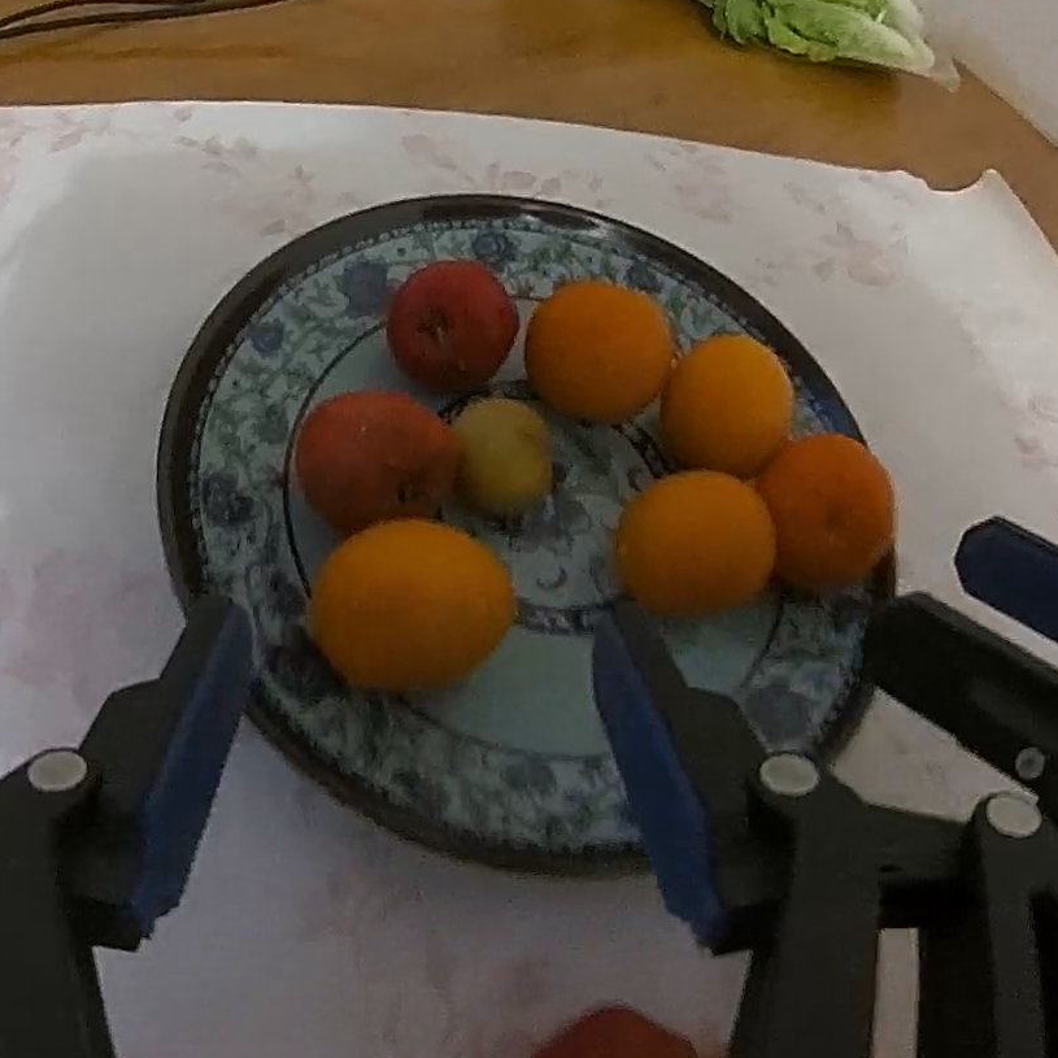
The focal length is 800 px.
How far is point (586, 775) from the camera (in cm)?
14.2
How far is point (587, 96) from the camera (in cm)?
32.2
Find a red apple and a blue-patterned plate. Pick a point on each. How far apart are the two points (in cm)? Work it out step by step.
Red apple: pixel (452, 326), depth ≈ 17.9 cm
Blue-patterned plate: pixel (496, 765), depth ≈ 14.2 cm
Difference in the image plane ≈ 8.7 cm
Depth difference = 17.9 − 14.2 = 3.7 cm
Straight-line distance = √(difference in the image plane² + depth difference²) = √(8.7² + 3.7²) = 9.5 cm
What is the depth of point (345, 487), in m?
0.150
